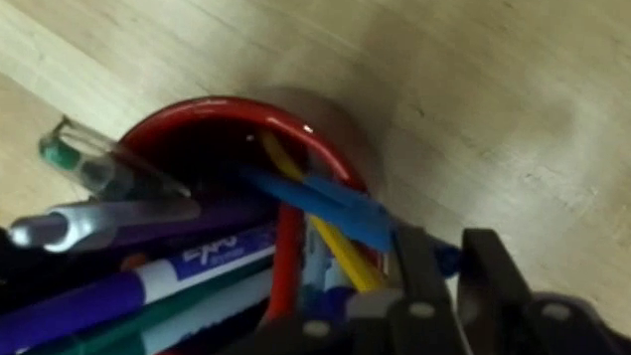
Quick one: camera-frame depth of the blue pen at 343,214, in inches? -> 8.0
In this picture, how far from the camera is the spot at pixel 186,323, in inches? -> 8.5
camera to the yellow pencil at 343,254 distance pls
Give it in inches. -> 7.9
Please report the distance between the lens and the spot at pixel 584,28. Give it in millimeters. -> 259
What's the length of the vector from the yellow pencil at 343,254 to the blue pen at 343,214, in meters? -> 0.011
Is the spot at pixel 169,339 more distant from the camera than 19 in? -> no
